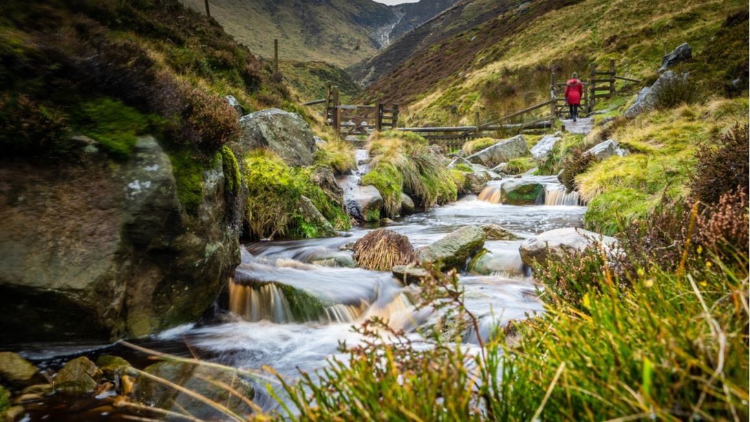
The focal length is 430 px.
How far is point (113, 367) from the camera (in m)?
3.504
